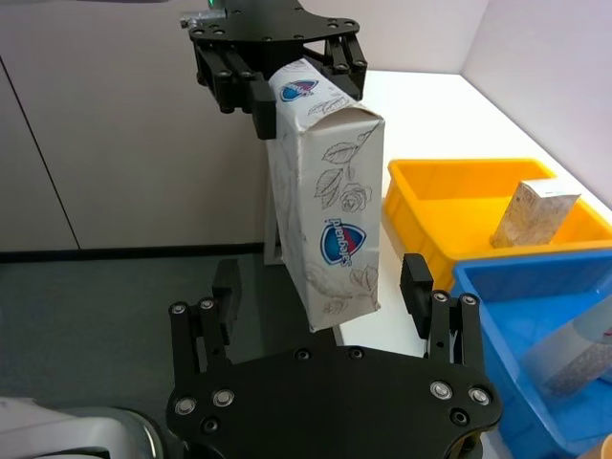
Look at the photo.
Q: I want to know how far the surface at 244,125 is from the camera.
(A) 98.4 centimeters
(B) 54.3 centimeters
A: (A) 98.4 centimeters
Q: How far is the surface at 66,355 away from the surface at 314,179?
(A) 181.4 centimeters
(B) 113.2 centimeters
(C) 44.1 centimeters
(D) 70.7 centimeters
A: (B) 113.2 centimeters
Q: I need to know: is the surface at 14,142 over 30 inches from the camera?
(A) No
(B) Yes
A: (B) Yes
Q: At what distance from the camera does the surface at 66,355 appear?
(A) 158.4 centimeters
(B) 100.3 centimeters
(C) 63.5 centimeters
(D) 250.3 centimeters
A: (B) 100.3 centimeters
